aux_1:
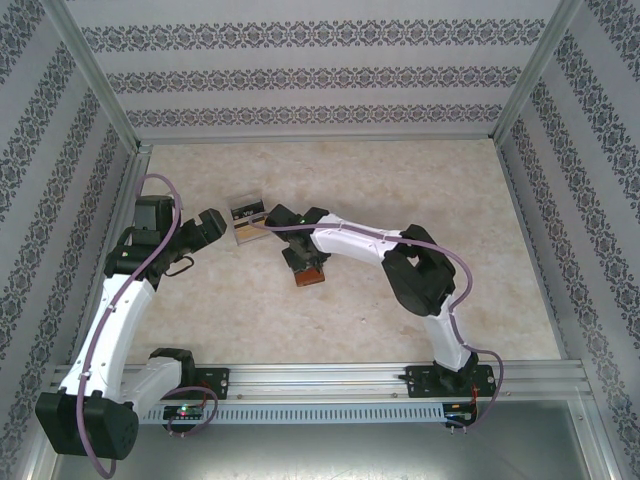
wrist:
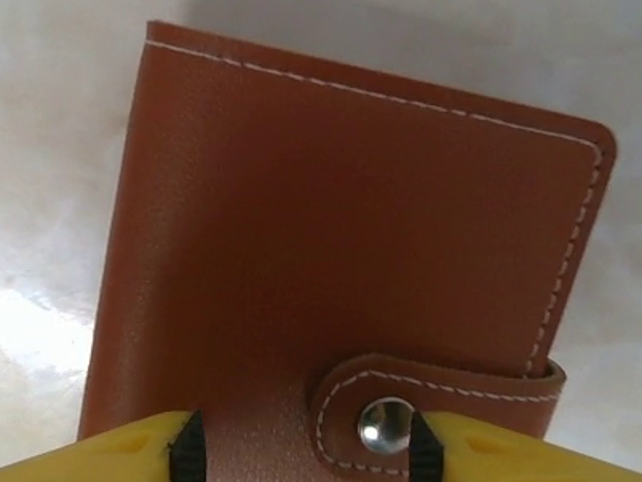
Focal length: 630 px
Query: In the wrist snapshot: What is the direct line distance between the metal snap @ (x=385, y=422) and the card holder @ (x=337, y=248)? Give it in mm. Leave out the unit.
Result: 29
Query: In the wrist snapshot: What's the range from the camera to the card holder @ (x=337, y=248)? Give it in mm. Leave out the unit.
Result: 94
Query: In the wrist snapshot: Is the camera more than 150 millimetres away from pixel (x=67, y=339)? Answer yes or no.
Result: no
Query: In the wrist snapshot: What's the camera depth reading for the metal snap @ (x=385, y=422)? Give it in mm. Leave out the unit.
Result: 100
